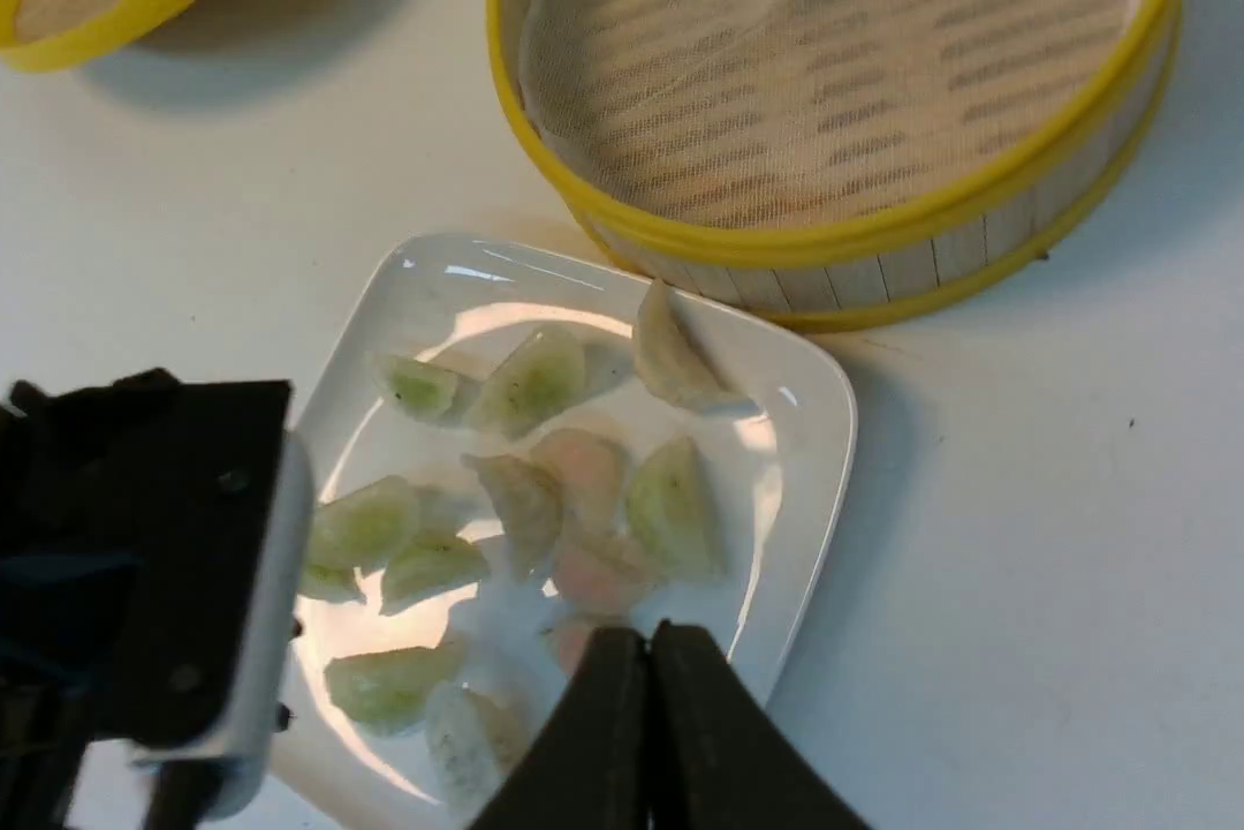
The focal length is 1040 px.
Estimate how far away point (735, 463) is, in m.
0.400
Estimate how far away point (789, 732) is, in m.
0.370
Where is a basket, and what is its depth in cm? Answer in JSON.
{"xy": [833, 127], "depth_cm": 40.5}
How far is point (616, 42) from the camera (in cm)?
45.1
